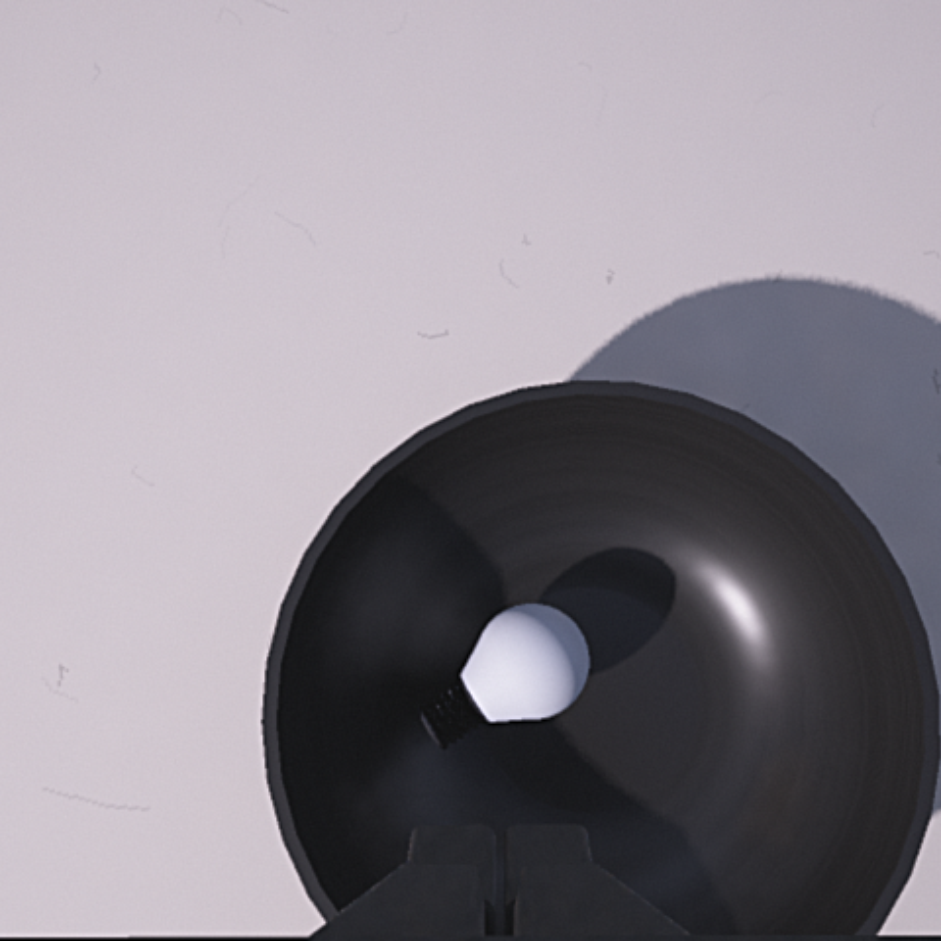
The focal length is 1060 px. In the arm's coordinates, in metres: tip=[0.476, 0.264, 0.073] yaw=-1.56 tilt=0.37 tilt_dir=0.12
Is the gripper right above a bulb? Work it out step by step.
Bulb: at (512, 673)
Where the gripper would land: (523, 756)
Gap right in the image ≈ -0.002 m
Gap up in the image ≈ 0.020 m
Image right, in the arm's axes = (cos(yaw), sin(yaw)) = (cos(-1.56), sin(-1.56)) = (0.011, -1.000)
Image up, in the arm's axes = (-sin(yaw), cos(yaw)) = (1.000, 0.011)
Move = gap right * image right + gap up * image up = -0.002 * (0.011, -1.000) + 0.020 * (1.000, 0.011) = (0.020, 0.002) m
Goal = tip + move = (0.476, 0.264) + (0.020, 0.002) = (0.496, 0.266) m
Length of the move = sqrt(0.020^2 + 0.002^2) = 0.02010 m
Lined up (within 0.02 m)? 0.02010 >= 0.02, so no
